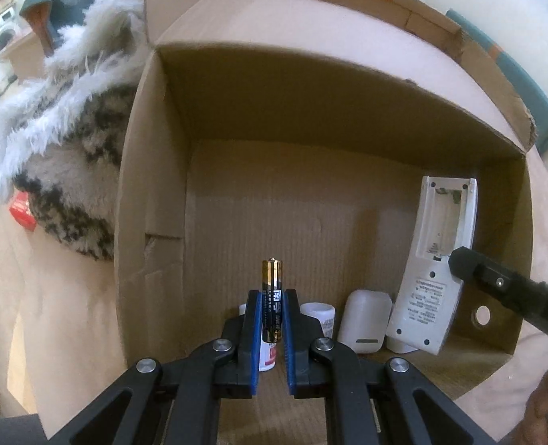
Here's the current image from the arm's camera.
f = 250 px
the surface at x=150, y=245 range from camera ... 10.3 cm
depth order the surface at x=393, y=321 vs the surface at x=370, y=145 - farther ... the surface at x=370, y=145
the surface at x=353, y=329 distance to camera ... 16.8 cm
